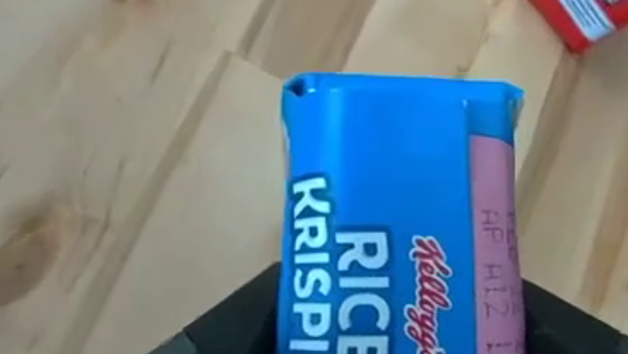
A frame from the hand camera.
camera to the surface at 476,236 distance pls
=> 0.079 m
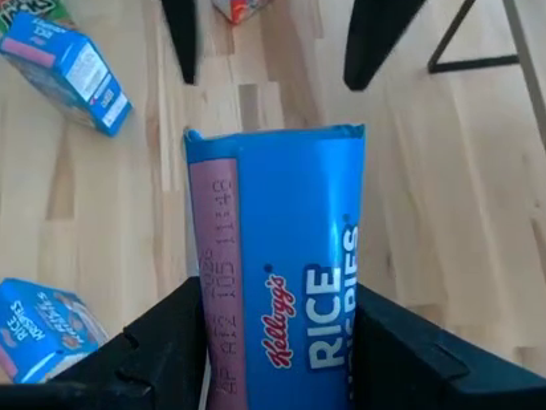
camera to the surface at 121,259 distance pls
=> 0.419 m
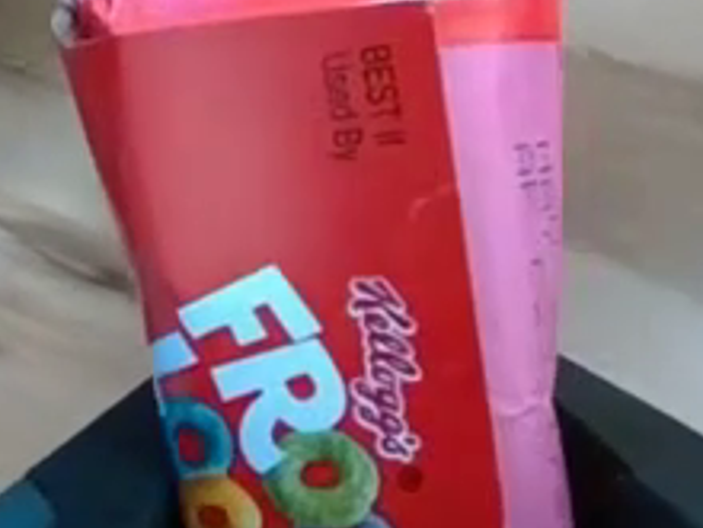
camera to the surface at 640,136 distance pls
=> 0.203 m
